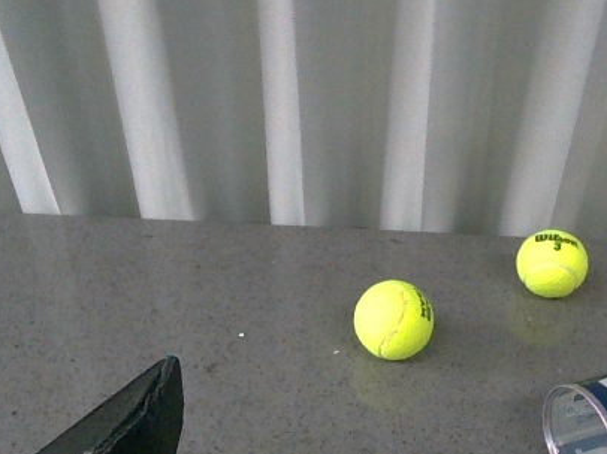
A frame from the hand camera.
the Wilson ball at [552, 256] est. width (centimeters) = 6.8
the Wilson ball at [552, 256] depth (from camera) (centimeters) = 58.1
